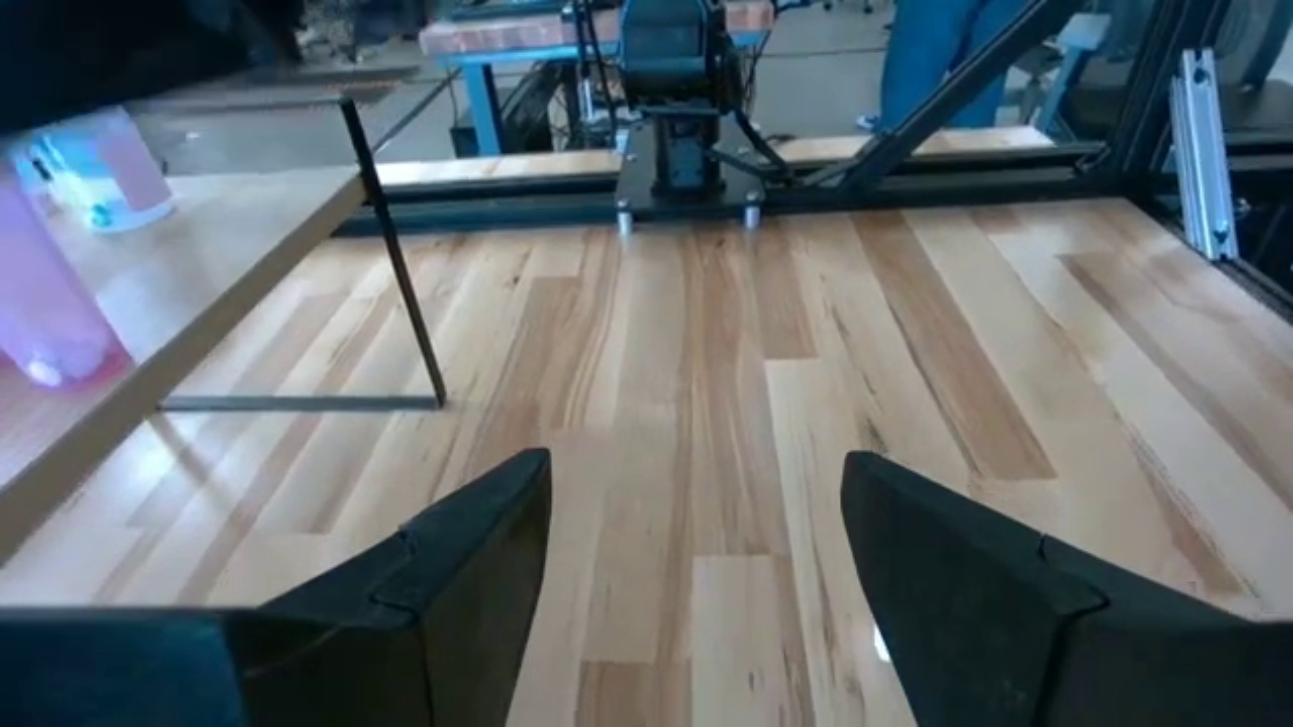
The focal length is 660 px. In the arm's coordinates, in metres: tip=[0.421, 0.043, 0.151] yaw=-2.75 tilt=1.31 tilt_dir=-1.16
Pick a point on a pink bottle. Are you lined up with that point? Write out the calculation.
Pink bottle: pixel (61, 344)
Going straight down, the gripper lands: below the picture
Error right in the picture ≈ -0.168 m
Error up in the picture ≈ 0.066 m
Picture right, in the arm's axes = (cos(yaw), sin(yaw)) = (cos(-2.75), sin(-2.75)) = (-0.924, -0.382)
Picture up, in the arm's axes = (-sin(yaw), cos(yaw)) = (0.382, -0.924)
Move = error right * picture right + error up * picture up = -0.168 * (-0.924, -0.382) + 0.066 * (0.382, -0.924) = (0.180, 0.003) m
Goal = tip + move = (0.421, 0.043) + (0.180, 0.003) = (0.601, 0.046) m
Distance to move = sqrt(0.180^2 + 0.003^2) = 0.180 m
Lined up (within 0.02 m)? 0.180 >= 0.02, so no
